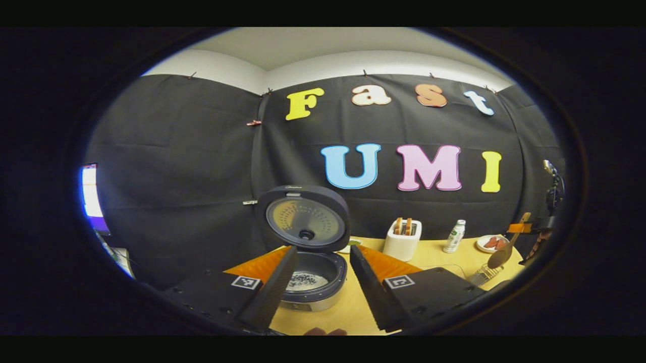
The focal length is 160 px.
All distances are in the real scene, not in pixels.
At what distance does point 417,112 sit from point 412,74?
13.88 inches

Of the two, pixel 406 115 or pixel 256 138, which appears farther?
pixel 256 138

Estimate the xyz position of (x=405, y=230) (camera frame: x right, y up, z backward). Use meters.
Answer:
(0.352, -0.227, -0.594)

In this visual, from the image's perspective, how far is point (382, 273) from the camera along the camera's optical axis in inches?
3.51

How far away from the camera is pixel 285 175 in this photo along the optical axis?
103.9 cm

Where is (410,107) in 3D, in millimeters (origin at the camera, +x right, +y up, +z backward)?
(494, 483, -711)

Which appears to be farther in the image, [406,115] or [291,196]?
[406,115]

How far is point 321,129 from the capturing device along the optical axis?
0.943m

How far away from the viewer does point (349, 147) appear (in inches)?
34.55

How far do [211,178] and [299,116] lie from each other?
2.470 ft

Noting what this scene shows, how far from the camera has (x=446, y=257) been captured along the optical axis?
43.6cm

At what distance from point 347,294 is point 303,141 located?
3.110 feet

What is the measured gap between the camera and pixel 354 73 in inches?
33.72

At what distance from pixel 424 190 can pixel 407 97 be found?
2.015 ft

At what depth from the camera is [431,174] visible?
27.38 inches

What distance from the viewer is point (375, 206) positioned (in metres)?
0.830

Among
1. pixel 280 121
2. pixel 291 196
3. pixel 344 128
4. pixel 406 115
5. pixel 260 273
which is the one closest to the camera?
pixel 260 273

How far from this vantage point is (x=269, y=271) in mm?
95

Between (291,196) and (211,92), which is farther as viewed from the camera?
(211,92)

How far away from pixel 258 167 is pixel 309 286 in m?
1.014

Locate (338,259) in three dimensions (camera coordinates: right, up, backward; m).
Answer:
(0.045, -0.245, -0.404)

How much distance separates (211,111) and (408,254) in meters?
1.432

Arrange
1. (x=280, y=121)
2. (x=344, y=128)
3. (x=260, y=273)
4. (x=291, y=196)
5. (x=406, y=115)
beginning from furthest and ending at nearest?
1. (x=280, y=121)
2. (x=344, y=128)
3. (x=406, y=115)
4. (x=291, y=196)
5. (x=260, y=273)
